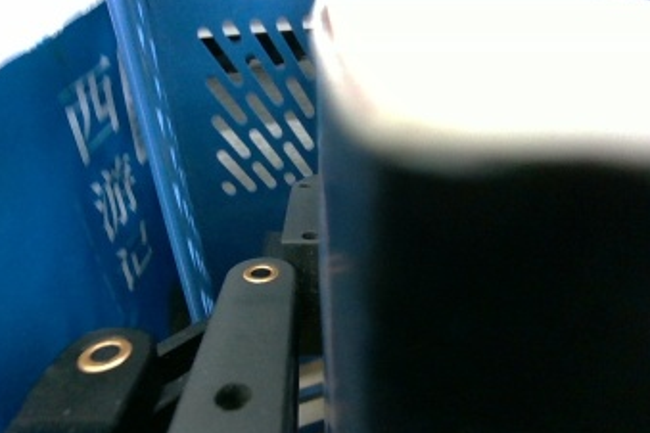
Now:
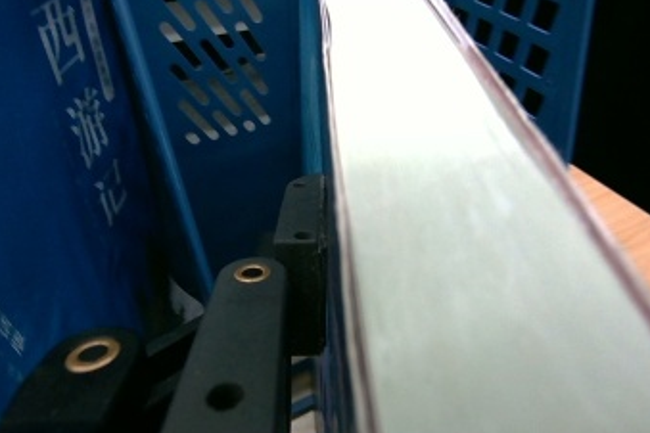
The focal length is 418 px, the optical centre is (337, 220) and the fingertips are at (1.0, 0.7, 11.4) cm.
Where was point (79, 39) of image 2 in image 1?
[114, 106]
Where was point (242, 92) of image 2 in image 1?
[286, 146]
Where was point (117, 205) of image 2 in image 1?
[141, 266]
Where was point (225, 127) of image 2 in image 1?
[264, 179]
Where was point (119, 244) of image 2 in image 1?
[138, 309]
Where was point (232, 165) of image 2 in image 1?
[268, 216]
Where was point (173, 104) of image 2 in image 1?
[211, 153]
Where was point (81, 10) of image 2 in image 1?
[119, 75]
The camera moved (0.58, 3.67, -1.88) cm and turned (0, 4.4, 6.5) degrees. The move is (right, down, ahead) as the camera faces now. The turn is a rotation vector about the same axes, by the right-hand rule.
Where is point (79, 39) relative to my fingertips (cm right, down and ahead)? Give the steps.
Same point in image 1: (114, 106)
Lens distortion: small
Without the rotation = (114, 106) rotated by (0, -4.4, -6.5) degrees = (59, 130)
Disparity in y = 130 - 39 = 91 px
Pixels from centre = 130 - 220 = -90 px
Depth = (focal length × move down - pixels from centre × move ahead) / disparity = (418 × 3.67 - (-90) × (-1.88)) / 91 = (1534.06 - 169.2) / 91 = 1364.86 / 91 = 15.0 cm
Right of the camera ≈ -9.4 cm
Down from the camera ≈ -6.6 cm
Offset = (right, down, depth) - fingertips = (-9.4, -6.6, 15.0) - (1.0, 0.7, 11.4) = (-10.4, -7.3, 3.6) cm
Would closing now pinch that exact spot? no
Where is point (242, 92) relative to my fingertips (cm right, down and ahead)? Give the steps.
Same point in image 1: (286, 146)
Lens distortion: small
Without the rotation = (286, 146) rotated by (0, -4.4, -6.5) degrees = (245, 153)
Disparity in y = 153 - 92 = 61 px
Pixels from centre = 153 - 220 = -67 px
Depth = (focal length × move down - pixels from centre × move ahead) / disparity = (418 × 3.67 - (-67) × (-1.88)) / 61 = (1534.06 - 125.96) / 61 = 1408.1 / 61 = 23.1 cm
Right of the camera = (x - centre x) × depth / focal length = (242 - 337) × 23.1 / 418 = -5.2 cm
Down from the camera = (y - centre y) × depth / focal length = (92 - 220) × 23.1 / 418 = -7.1 cm
Offset = (right, down, depth) - fingertips = (-5.2, -7.1, 23.1) - (1.0, 0.7, 11.4) = (-6.2, -7.8, 11.7) cm
Would closing now pinch that exact spot? no
